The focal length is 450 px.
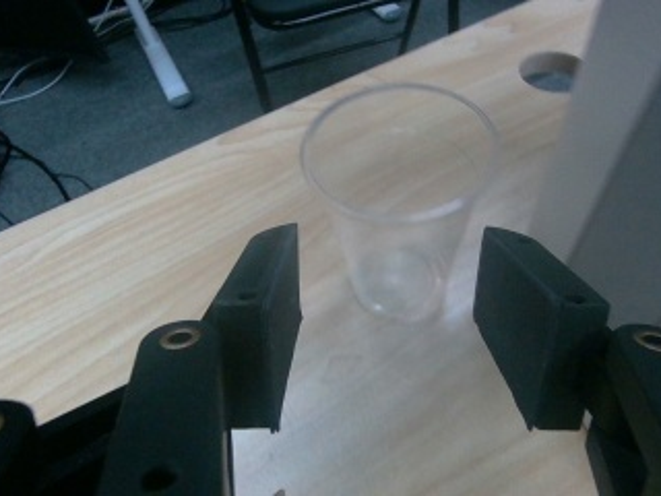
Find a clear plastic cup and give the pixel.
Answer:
(397,213)

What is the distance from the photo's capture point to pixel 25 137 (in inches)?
55.04

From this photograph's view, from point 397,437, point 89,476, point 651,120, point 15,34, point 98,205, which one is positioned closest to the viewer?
point 89,476

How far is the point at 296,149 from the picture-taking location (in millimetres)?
303

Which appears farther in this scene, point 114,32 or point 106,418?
point 114,32

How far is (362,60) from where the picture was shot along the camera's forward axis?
134.8cm

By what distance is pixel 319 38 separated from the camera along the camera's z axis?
4.751ft

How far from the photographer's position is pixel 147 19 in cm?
154.1

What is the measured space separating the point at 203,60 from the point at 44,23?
1.460 feet

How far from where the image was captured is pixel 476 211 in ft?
0.834

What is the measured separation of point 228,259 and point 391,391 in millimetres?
117

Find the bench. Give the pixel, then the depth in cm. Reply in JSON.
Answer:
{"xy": [67, 280], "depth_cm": 26.3}

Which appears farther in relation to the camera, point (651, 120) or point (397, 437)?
point (397, 437)

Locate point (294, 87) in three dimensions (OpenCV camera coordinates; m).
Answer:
(-0.104, -0.467, 1.313)

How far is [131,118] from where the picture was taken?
1382 mm

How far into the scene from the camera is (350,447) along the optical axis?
191mm

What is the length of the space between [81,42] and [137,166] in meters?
0.416

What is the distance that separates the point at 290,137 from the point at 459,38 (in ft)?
0.546

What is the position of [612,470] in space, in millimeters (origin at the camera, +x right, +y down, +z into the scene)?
(41, 32, 63)
